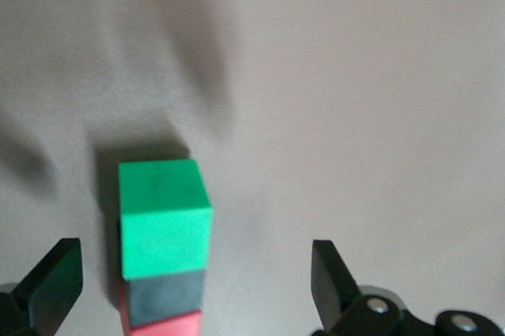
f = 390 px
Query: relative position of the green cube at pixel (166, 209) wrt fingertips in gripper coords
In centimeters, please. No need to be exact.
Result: Left 1 cm, up 3 cm, back 2 cm.
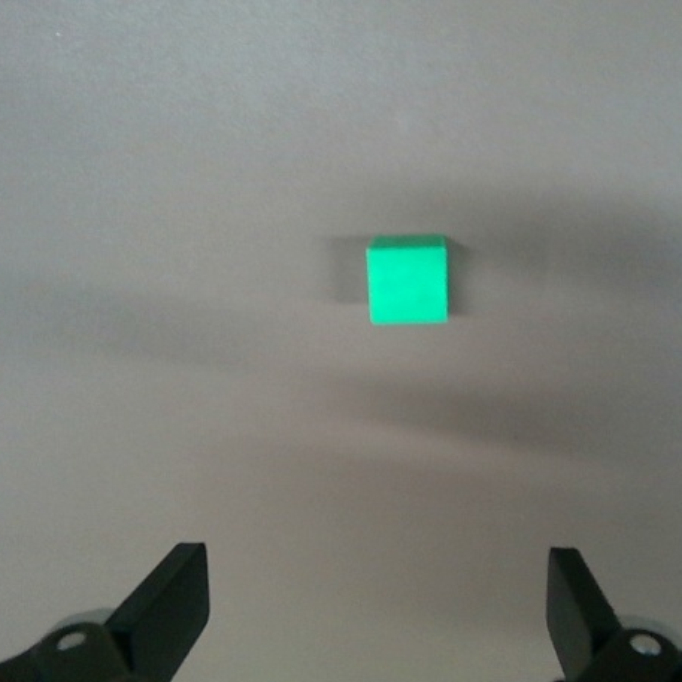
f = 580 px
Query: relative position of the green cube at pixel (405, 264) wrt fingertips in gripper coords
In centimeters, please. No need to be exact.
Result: Right 1 cm, up 10 cm, forward 9 cm.
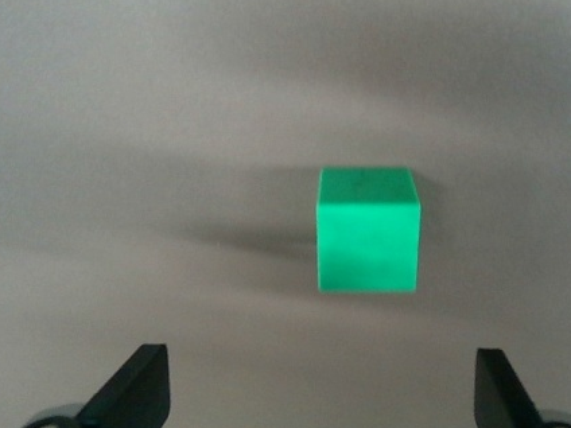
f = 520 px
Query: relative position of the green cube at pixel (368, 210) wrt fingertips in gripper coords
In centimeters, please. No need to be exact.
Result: Right 1 cm, up 5 cm, forward 1 cm.
